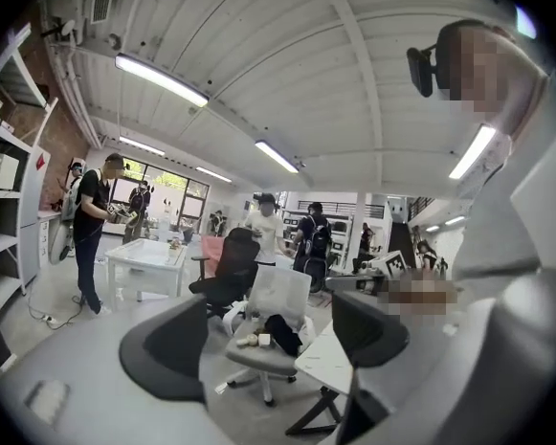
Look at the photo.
What is the distance between the camera and the surface at [150, 245]? No need to be exact.
4 feet

distance the surface at [175, 125] and the surface at [210, 286]
No need to be exact.
10 feet

Less than 5.4 feet from the camera: is that where the surface at [175, 125] is?
No

how far away is the surface at [210, 286] from the camera in this shot
No need to be exact.
5 feet

Which one is more in the foreground, the surface at [273, 101] or the surface at [388, 246]?
The surface at [273, 101]

Checking: how far is the surface at [377, 168] from my camera right now? No need to be exact.
8 feet

distance camera the surface at [318, 313]
No need to be exact.
7 feet

